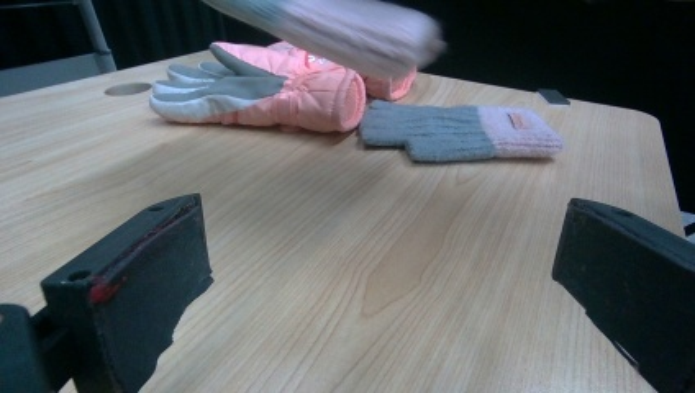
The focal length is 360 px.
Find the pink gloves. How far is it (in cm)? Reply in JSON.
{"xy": [287, 90], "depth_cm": 29.7}
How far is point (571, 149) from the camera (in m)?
0.293
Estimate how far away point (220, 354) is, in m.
0.138
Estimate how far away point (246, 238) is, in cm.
19.6
